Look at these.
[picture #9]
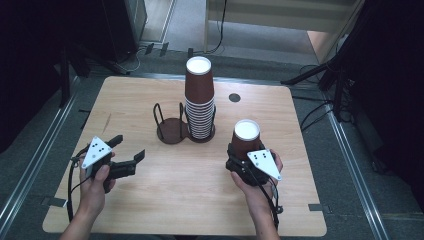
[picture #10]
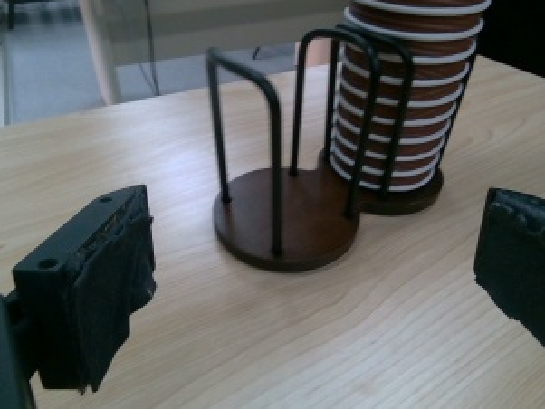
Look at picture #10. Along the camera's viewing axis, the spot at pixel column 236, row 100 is 46.7 cm out.
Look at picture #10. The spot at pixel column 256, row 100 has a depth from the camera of 46.8 cm.
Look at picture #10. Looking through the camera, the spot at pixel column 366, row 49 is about 22.6 cm away.
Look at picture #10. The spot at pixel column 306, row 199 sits 29.9 cm from the camera.
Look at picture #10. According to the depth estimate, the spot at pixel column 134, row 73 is 148.8 cm from the camera.
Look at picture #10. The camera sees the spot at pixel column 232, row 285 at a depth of 25.1 cm.
